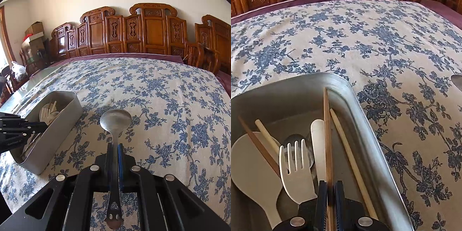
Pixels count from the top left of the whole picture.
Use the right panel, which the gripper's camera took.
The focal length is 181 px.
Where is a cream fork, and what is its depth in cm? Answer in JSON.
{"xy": [298, 184], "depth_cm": 13.4}
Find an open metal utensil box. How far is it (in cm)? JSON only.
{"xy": [358, 110], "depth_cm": 14.5}
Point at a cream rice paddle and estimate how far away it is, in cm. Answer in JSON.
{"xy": [251, 171], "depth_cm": 14.3}
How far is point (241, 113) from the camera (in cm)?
15.9
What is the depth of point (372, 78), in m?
0.237
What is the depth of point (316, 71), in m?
0.249
